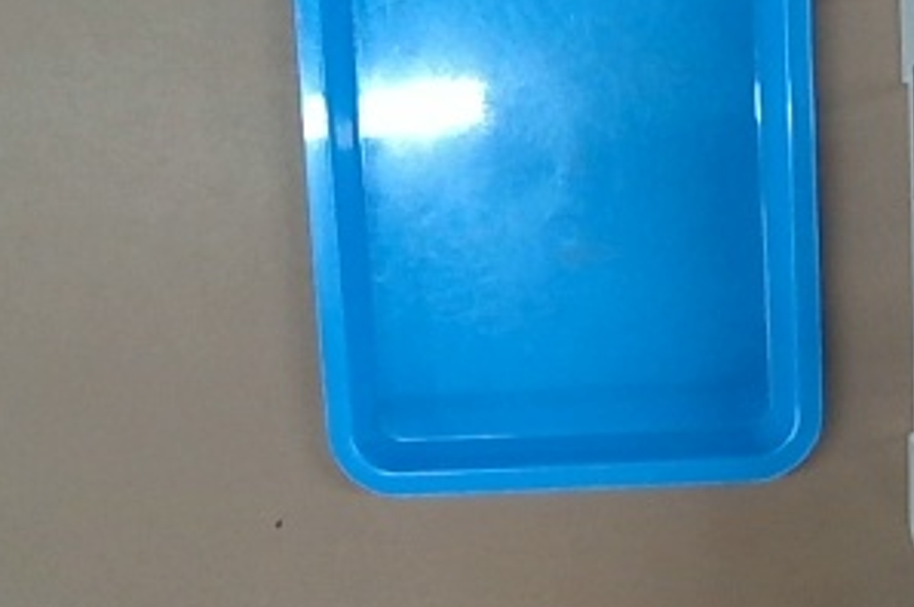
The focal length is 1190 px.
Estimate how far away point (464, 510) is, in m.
0.668
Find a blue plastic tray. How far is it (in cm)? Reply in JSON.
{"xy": [556, 35], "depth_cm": 63.3}
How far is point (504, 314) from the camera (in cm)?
65.2
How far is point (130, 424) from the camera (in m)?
0.668
